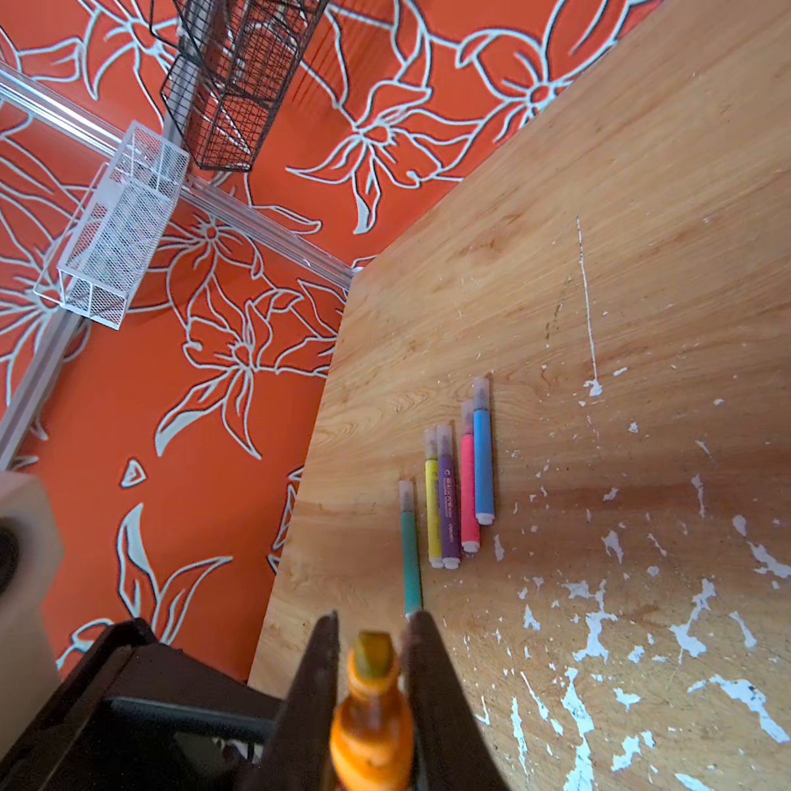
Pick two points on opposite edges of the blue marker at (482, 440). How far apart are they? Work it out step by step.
Actual size ≈ 13.6 cm
Edges: (482, 377), (484, 524)
Size in the image = √((484 - 482)² + (524 - 377)²) = 147 px
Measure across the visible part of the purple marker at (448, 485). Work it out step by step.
Actual size ≈ 13.6 cm
Edges: (446, 423), (451, 569)
Size in the image = √((451 - 446)² + (569 - 423)²) = 146 px
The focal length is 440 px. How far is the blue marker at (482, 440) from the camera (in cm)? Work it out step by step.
Distance from the camera = focal length · actual size / size in the image = 440 · 13.6 / 147 = 40.7 cm
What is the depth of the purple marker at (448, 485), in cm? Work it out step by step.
Distance from the camera = focal length · actual size / size in the image = 440 · 13.6 / 146 = 41.0 cm
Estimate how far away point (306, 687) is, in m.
0.070
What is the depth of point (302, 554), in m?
0.670
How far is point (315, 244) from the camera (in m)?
0.916
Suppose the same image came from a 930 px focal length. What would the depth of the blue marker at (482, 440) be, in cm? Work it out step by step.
Distance from the camera = focal length · actual size / size in the image = 930 · 13.6 / 147 = 86.0 cm
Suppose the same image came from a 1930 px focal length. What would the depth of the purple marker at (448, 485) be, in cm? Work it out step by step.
Distance from the camera = focal length · actual size / size in the image = 1930 · 13.6 / 146 = 179.8 cm
